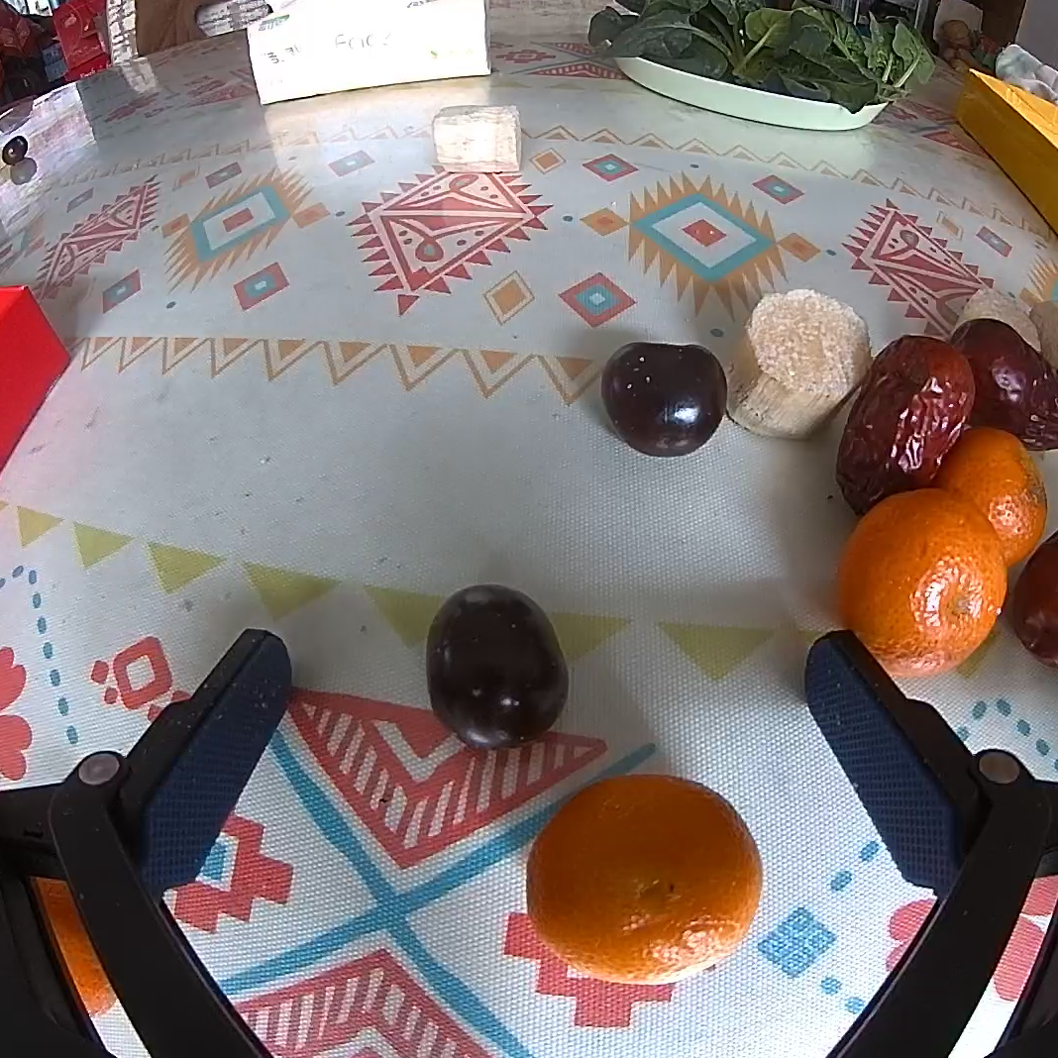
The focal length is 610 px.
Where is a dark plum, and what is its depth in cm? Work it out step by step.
Pixel: (493, 659)
Edge pixels: (426, 666), (565, 666)
Size in pixels = 565 − 426 = 139 px
Physical size ≈ 2.3 cm
Distance = focal length × physical size ÷ size in pixels = 610 × 2.3 ÷ 139 = 10.1 cm
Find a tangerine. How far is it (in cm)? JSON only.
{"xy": [642, 879], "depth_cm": 6.6}
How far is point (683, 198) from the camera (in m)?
0.217
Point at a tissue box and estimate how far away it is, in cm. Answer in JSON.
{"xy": [394, 29], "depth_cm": 26.7}
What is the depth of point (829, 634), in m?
0.101
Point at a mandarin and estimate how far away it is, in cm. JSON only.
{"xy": [989, 467], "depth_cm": 10.7}
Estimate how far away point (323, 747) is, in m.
0.103
